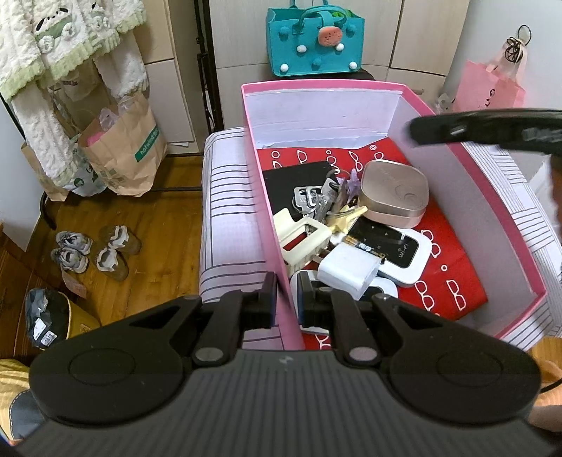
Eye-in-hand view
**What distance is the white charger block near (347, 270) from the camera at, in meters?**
The camera is 0.205 m from the white charger block near (347, 270).

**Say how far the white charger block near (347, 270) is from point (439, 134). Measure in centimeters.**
12.6 cm

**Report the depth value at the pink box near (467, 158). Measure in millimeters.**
The camera is 210 mm from the pink box near (467, 158).

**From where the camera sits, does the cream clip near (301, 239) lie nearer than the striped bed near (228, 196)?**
yes

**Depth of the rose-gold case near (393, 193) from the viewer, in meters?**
0.241 m from the camera.

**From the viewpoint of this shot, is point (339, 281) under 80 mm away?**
no

